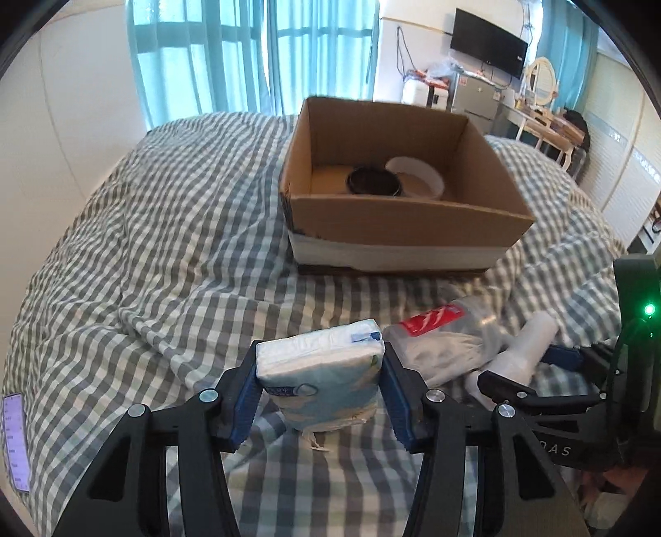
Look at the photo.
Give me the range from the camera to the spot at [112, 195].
323 millimeters

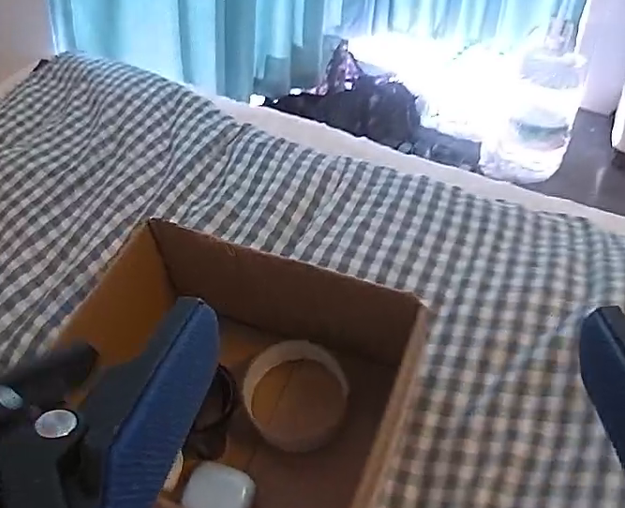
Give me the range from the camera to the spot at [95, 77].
769 millimeters

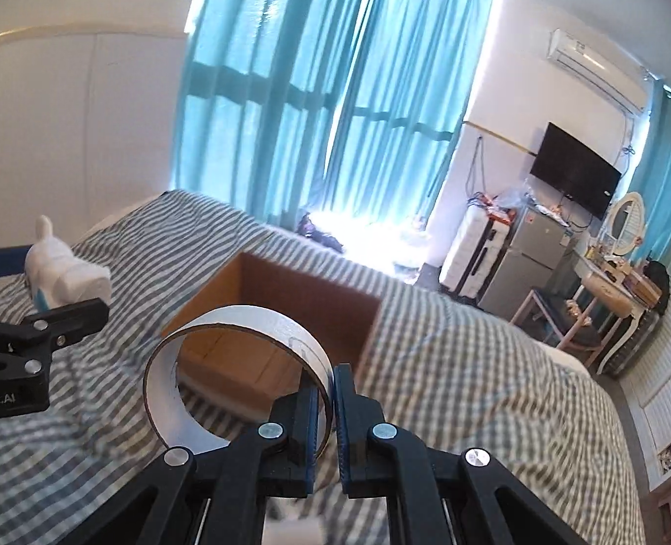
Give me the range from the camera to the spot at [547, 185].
1764 millimeters

